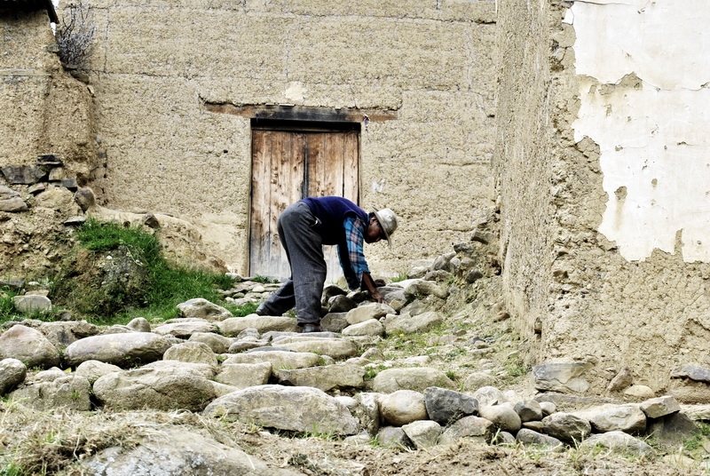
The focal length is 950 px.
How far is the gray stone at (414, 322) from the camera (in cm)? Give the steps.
Opposite edges: (384, 326), (443, 319)
Actual span ≈ 38.8 cm
Apparent span = √((443 - 384)² + (326 - 319)²) = 59 px
Depth = focal length × actual span / apparent span = 950 × 38.8 / 59 = 624.7 cm
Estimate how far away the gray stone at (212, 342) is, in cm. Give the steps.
Opposite edges: (191, 334), (227, 349)
Actual span ≈ 22.6 cm
Apparent span = √((227 - 191)² + (349 - 334)²) = 39 px
Depth = focal length × actual span / apparent span = 950 × 22.6 / 39 = 550.5 cm
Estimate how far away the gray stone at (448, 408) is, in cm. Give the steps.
Opposite edges: (424, 399), (478, 409)
Actual span ≈ 22.9 cm
Apparent span = √((478 - 424)² + (409 - 399)²) = 55 px
Depth = focal length × actual span / apparent span = 950 × 22.9 / 55 = 395.5 cm
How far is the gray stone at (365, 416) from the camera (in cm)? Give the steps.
Opposite edges: (368, 392), (371, 435)
Actual span ≈ 18.0 cm
Apparent span = √((371 - 368)² + (435 - 392)²) = 43 px
Depth = focal length × actual span / apparent span = 950 × 18.0 / 43 = 397.7 cm
